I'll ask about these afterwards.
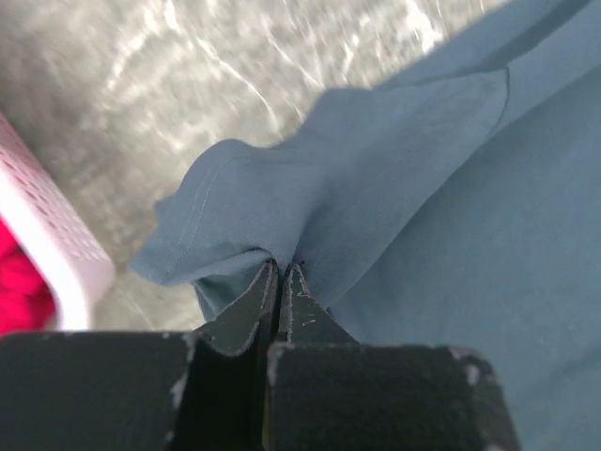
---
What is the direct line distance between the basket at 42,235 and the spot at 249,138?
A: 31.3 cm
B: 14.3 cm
B
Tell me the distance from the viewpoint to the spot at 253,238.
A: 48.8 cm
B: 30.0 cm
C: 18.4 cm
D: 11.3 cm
C
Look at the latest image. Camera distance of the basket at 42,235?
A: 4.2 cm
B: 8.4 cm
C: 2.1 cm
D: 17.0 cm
D
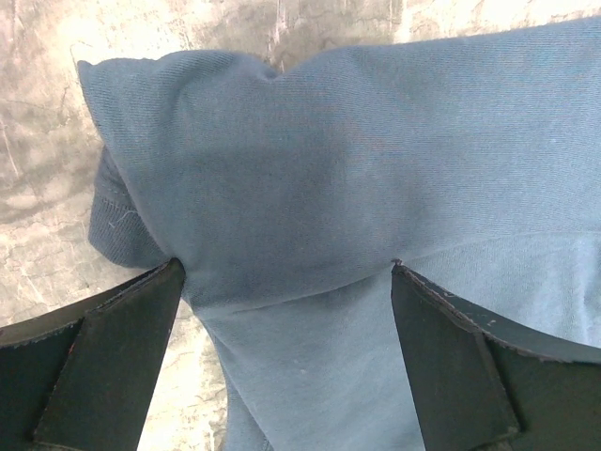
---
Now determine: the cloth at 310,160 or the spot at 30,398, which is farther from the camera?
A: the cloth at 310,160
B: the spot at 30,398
A
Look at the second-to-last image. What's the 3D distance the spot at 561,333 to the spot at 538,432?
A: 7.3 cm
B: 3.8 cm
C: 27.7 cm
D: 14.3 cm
A
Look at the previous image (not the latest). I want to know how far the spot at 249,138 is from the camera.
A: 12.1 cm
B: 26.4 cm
B
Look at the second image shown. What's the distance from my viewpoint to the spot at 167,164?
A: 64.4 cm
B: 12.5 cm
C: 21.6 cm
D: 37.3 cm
B
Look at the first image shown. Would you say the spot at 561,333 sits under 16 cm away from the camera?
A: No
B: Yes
A
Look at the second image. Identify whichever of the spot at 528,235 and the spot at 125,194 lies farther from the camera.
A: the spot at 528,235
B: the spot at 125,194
A
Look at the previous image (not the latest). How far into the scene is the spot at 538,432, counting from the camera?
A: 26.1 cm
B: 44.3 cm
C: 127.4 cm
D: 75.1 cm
A
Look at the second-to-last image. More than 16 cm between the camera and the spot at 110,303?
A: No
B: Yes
B
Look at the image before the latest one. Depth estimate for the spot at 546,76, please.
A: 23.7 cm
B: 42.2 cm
A
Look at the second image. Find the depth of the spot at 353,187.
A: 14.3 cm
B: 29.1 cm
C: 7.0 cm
A
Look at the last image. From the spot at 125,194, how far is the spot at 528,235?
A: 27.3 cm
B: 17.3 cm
B
